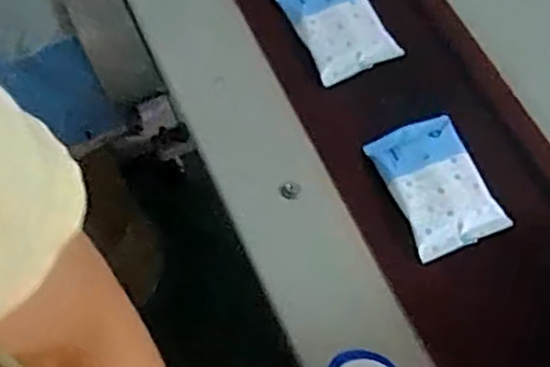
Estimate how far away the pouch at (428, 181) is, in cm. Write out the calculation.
Opposite edges: (407, 125), (470, 246)
Real span ~ 12.7 cm
Span in the image = sqrt((470 - 407)**2 + (246 - 125)**2) = 136 px
Focal length ~ 710 px
Distance = focal length * real span / span in the image = 710 * 12.7 / 136 = 66.3 cm
